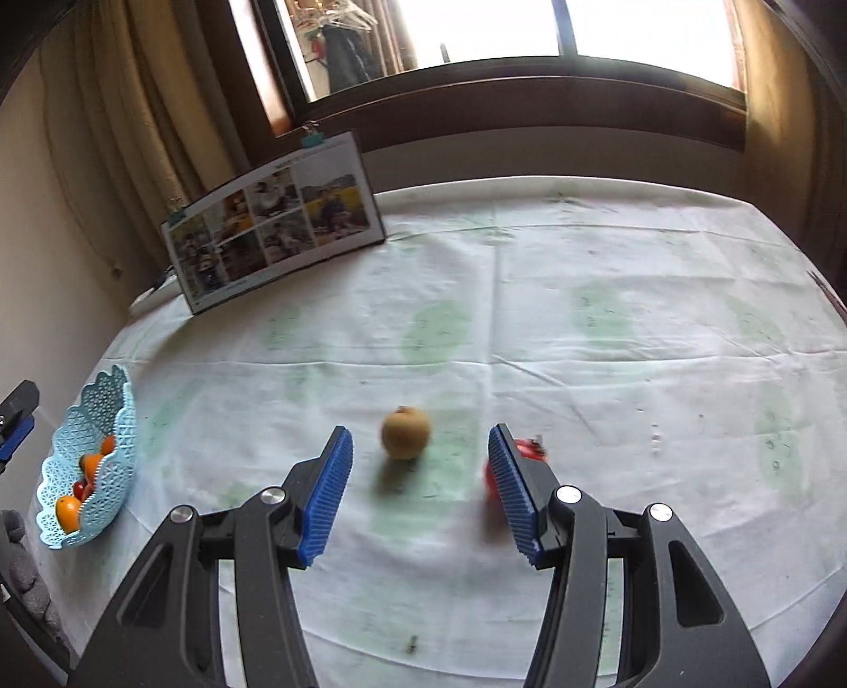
Does the pale green-patterned cloth @ (651, 328) need to be pushed right or left to be horizontally centred in the photo?
left
I need the pale green-patterned cloth @ (651, 328) at the small brown round fruit @ (407, 428). Do I move it left or right in the picture?
left
Does the small brown round fruit @ (407, 428) measure over 5 centimetres across?
No
